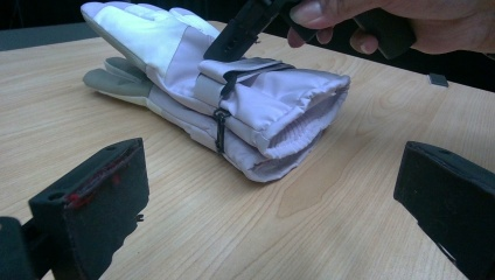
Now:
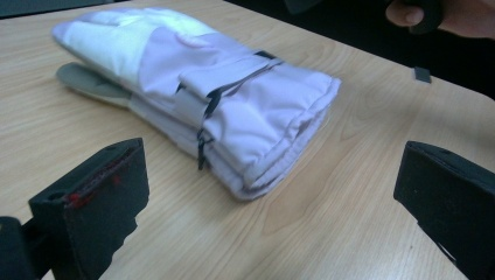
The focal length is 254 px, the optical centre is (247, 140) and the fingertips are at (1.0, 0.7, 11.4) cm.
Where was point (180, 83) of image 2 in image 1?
[200, 71]
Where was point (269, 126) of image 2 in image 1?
[281, 102]
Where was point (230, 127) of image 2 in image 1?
[244, 101]
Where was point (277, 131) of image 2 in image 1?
[289, 104]
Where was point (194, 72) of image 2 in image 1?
[212, 62]
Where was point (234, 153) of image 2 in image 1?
[247, 120]
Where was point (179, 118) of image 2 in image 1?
[195, 105]
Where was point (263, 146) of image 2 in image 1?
[275, 112]
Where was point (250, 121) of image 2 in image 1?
[264, 98]
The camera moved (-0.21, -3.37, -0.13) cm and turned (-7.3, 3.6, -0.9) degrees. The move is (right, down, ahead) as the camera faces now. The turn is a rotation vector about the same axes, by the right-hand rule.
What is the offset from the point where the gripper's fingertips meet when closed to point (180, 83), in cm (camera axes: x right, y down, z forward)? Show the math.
Match in image 1: (200, 71)
Lens distortion: small
Without the rotation = (200, 71) rotated by (7.3, -3.6, 0.9) degrees = (182, 33)
Disparity in y = 33 - 83 = -50 px
Pixels from centre = 33 - 140 = -107 px
Depth = (focal length · move down - pixels from centre · move ahead) / disparity = (254 · (-3.37) - (-107) · (-0.13)) / (-50) = (-855.98 - 13.91) / (-50) = -869.89 / (-50) = 17.4 cm
Right of the camera = (x - centre x) · depth / focal length = (180 - 247) · 17.4 / 254 = -4.6 cm
Down from the camera = (y - centre y) · depth / focal length = (83 - 140) · 17.4 / 254 = -3.9 cm
Offset = (right, down, depth) - fingertips = (-4.6, -3.9, 17.4) - (1.0, 0.7, 11.4) = (-5.6, -4.6, 6.0) cm
If I closed now, would that point be between the fingertips? no
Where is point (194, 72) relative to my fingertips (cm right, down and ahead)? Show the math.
Match in image 1: (212, 62)
Lens distortion: small
Without the rotation = (212, 62) rotated by (7.3, -3.6, 0.9) degrees = (195, 23)
Disparity in y = 23 - 72 = -49 px
Pixels from centre = 23 - 140 = -117 px
Depth = (focal length · move down - pixels from centre · move ahead) / disparity = (254 · (-3.37) - (-117) · (-0.13)) / (-49) = (-855.98 - 15.21) / (-49) = -871.19 / (-49) = 17.8 cm
Right of the camera = (x - centre x) · depth / focal length = (194 - 247) · 17.8 / 254 = -3.7 cm
Down from the camera = (y - centre y) · depth / focal length = (72 - 140) · 17.8 / 254 = -4.8 cm
Offset = (right, down, depth) - fingertips = (-3.7, -4.8, 17.8) - (1.0, 0.7, 11.4) = (-4.7, -5.5, 6.4) cm
If I closed now, would that point be between the fingertips? no
